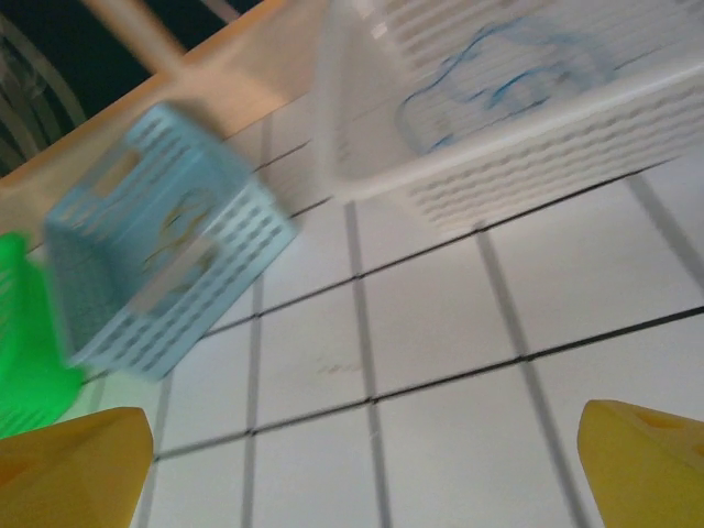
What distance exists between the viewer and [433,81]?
409 millimetres

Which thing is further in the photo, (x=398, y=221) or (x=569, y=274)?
(x=398, y=221)

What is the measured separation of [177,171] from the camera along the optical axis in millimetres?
576

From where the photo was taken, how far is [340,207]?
15.66 inches

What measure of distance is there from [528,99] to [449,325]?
0.196 meters

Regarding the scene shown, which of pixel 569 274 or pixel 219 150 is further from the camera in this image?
pixel 219 150

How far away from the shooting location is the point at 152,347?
36.9 centimetres

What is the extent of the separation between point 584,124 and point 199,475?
0.339 metres

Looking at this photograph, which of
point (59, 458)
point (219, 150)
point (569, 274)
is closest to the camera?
point (59, 458)

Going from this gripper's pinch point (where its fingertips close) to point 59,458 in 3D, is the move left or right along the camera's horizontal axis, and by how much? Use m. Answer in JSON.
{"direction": "left", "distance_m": 0.050}

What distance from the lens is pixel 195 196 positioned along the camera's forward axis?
533 mm

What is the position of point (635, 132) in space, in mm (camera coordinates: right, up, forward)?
(150, 72, 227)

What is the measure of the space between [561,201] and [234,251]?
0.832 ft

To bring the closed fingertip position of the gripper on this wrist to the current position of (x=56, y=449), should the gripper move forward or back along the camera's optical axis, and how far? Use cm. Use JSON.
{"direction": "back", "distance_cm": 2.0}

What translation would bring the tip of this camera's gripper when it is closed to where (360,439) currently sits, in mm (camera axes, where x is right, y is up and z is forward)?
(3, -74, 183)

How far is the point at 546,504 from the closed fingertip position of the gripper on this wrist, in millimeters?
172

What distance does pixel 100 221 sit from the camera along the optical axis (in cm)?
55.2

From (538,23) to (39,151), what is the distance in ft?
2.022

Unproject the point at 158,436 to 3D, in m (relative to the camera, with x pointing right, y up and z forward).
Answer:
(-0.162, -0.141, 0.363)

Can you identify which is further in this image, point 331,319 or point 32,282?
point 32,282

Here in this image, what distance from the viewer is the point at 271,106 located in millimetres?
546

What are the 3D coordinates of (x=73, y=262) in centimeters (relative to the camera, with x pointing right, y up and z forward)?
(-31.2, 0.7, 48.3)

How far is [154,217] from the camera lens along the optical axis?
0.555 m

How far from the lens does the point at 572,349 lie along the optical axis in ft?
0.796

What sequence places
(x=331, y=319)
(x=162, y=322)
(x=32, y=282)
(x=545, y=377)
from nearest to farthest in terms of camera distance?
(x=545, y=377) < (x=331, y=319) < (x=162, y=322) < (x=32, y=282)

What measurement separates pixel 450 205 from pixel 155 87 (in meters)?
0.421

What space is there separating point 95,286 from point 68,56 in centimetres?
25.9
